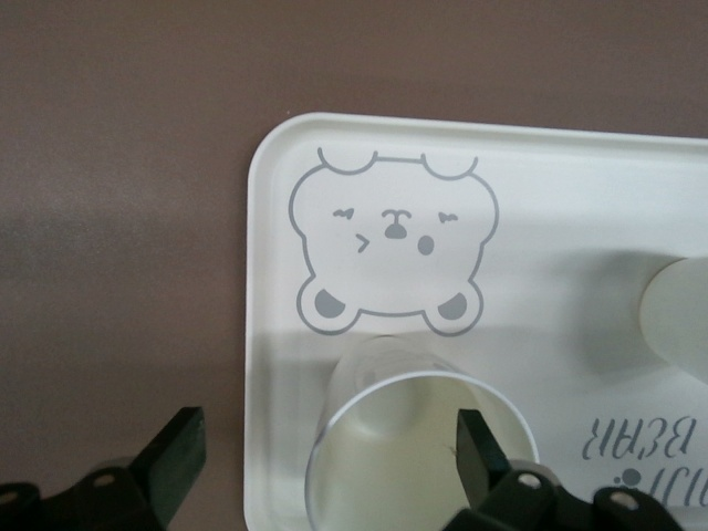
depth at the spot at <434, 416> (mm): 214
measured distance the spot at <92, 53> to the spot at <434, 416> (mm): 235
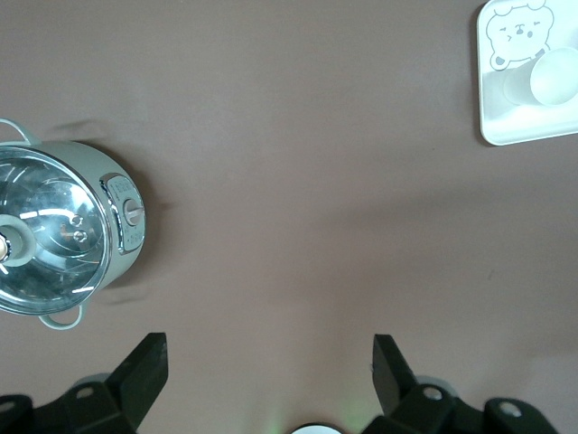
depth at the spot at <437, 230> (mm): 614
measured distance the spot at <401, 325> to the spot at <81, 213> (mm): 576
